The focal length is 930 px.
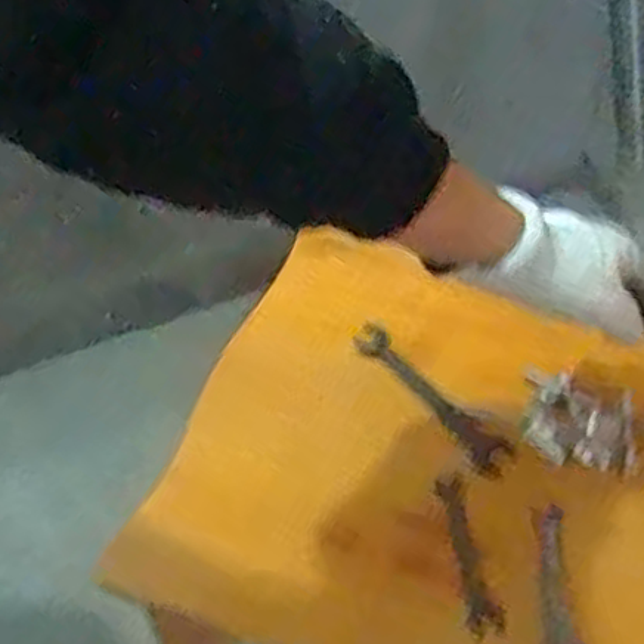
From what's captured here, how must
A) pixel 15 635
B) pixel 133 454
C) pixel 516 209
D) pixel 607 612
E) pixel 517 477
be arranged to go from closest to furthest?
pixel 516 209 → pixel 607 612 → pixel 517 477 → pixel 15 635 → pixel 133 454

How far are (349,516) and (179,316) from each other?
23.86 inches

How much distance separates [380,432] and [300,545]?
9.7 centimetres

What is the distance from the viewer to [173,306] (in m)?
1.14

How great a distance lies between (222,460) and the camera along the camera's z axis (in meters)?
0.59

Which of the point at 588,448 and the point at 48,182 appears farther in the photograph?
the point at 48,182

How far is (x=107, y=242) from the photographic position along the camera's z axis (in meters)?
1.14

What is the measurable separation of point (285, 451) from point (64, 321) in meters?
0.62

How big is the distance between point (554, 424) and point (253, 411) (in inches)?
7.84

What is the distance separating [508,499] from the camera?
587 millimetres

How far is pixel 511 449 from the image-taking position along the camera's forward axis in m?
0.61

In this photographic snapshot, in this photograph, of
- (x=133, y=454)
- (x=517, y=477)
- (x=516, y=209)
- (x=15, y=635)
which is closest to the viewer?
(x=516, y=209)

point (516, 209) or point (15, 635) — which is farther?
point (15, 635)

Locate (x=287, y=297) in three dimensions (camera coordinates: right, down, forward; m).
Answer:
(-0.025, -0.018, 0.681)

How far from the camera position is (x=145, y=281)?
1.14m

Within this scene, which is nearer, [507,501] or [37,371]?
[507,501]

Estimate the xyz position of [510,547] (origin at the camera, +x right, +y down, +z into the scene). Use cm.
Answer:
(11.4, 13.7, 56.7)

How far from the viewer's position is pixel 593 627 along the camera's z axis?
0.54 m

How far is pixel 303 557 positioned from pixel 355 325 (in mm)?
180

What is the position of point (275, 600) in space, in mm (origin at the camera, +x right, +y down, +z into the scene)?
(-27, 162, 544)

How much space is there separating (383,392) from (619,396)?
16.0 cm

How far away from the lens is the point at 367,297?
0.69 metres

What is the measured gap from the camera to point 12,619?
95.4 centimetres
